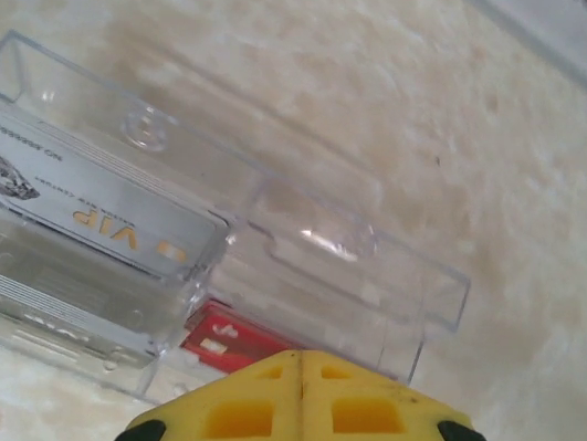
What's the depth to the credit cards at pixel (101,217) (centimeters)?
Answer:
16
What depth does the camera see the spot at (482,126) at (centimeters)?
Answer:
35
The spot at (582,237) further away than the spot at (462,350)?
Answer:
Yes
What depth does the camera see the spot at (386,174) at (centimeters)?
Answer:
30
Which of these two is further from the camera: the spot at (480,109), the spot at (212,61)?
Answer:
spot at (480,109)
